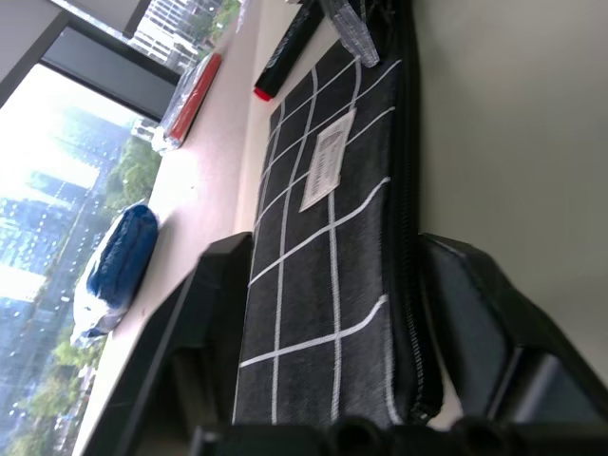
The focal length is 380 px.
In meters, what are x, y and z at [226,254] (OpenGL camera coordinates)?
(-0.019, -0.006, -0.092)

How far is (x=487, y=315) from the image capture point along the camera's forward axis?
0.075 m

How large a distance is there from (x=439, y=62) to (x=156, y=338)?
14.3cm

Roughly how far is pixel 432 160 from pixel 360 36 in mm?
78

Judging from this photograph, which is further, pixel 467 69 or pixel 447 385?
pixel 467 69

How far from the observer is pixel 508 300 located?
76 millimetres

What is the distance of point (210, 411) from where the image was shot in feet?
0.252

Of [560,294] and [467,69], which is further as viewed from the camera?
[467,69]

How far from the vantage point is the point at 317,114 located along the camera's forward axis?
20.4 cm

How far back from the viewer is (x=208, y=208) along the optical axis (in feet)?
1.175

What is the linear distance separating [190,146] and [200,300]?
516 mm

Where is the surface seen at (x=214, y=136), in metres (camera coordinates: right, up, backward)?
(-0.106, 0.112, -0.452)

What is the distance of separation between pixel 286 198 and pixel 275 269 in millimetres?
39

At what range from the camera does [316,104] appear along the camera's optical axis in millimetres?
209

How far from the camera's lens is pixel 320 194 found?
0.160 m

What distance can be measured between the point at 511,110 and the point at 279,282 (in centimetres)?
10.4

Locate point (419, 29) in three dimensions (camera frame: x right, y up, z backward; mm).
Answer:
(53, 91, -170)

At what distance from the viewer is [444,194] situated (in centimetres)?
12.4

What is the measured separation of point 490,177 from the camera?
110 mm

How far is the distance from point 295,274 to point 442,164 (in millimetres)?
69

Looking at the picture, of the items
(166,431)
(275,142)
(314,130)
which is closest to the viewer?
(166,431)

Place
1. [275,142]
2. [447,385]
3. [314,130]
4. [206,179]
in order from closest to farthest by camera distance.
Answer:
1. [447,385]
2. [314,130]
3. [275,142]
4. [206,179]

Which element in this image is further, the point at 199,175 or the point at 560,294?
the point at 199,175
